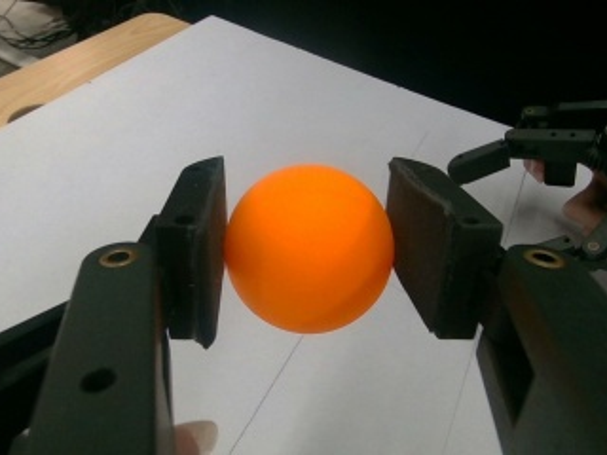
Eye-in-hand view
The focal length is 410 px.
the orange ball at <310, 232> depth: 10 centimetres
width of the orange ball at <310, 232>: 4 centimetres
